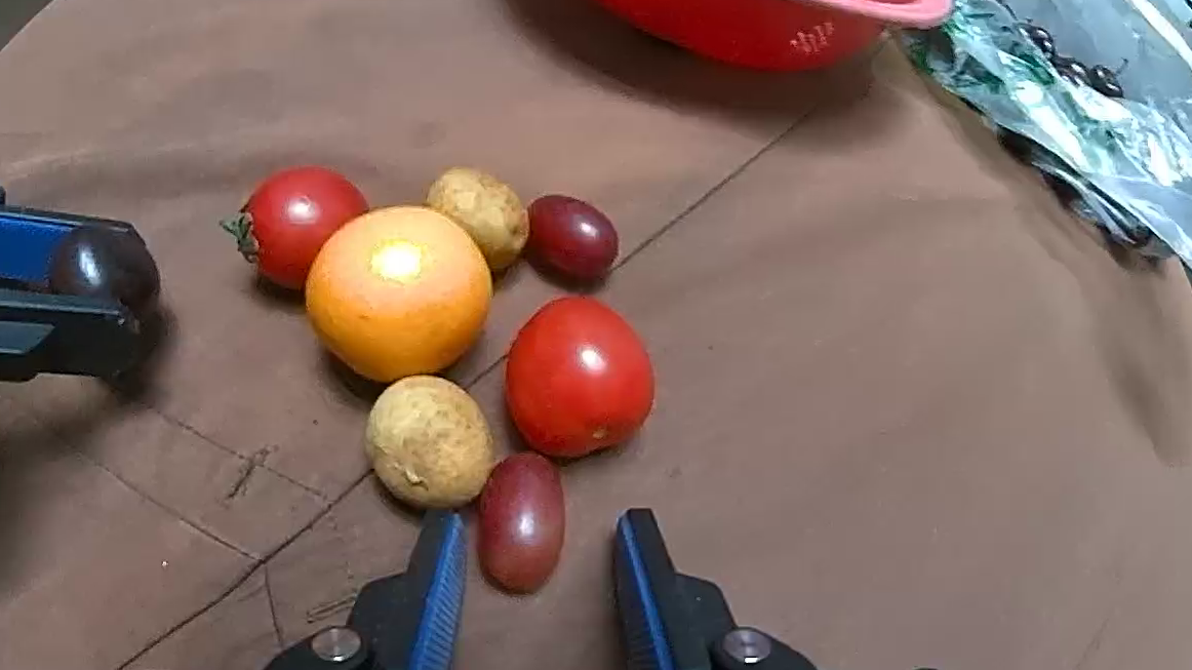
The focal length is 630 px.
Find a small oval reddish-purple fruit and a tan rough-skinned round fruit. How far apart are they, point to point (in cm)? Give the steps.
Small oval reddish-purple fruit: at (523, 520), depth ~ 11.9 cm
Tan rough-skinned round fruit: at (432, 439), depth ~ 11.8 cm
Offset in the image plane ~ 2.3 cm
Depth offset = 11.9 - 11.8 = 0.1 cm
Distance = sqrt(offset in the image plane**2 + depth offset**2) = sqrt(2.3**2 + 0.1**2) = 2.3 cm
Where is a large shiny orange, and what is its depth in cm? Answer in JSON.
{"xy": [399, 289], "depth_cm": 11.9}
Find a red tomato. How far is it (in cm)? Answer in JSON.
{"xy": [578, 378], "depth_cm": 12.1}
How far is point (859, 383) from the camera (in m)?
0.158
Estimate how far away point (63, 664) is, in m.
0.101
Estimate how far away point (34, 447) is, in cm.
12.4
